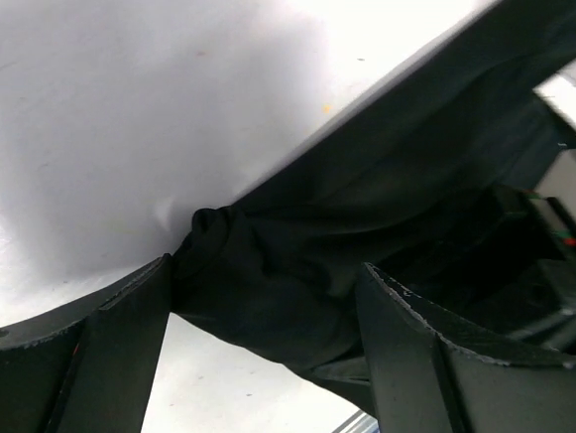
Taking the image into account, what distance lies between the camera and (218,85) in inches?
4.97

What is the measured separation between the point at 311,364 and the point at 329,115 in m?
0.121

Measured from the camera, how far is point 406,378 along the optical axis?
9.0cm

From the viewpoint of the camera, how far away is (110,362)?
0.094 meters

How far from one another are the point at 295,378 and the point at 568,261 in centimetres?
18.5

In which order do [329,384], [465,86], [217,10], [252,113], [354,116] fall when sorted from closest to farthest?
1. [217,10]
2. [252,113]
3. [354,116]
4. [465,86]
5. [329,384]

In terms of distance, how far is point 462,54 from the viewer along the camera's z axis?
17.5 centimetres

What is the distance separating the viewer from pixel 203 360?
0.203 metres

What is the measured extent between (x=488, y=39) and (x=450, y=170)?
6.2cm

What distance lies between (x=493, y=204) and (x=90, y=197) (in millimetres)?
159

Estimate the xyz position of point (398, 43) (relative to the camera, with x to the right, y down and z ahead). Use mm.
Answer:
(44, -69, 156)

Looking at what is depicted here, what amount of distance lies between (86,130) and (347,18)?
9.5cm

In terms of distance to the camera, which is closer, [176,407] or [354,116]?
[354,116]

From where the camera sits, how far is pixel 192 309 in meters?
0.158

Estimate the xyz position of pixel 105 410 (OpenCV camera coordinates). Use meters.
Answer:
(-0.044, 0.047, 0.091)

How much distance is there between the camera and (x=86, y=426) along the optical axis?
0.083 m

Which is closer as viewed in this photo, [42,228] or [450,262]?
[42,228]

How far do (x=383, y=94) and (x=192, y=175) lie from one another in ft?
0.288

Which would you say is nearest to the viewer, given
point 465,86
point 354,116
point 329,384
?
point 354,116

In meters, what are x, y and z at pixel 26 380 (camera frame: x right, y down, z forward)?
(-0.044, 0.027, 0.063)

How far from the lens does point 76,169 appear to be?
0.117 meters

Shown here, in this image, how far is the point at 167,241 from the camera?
0.149 m

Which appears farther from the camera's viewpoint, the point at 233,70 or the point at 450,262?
the point at 450,262
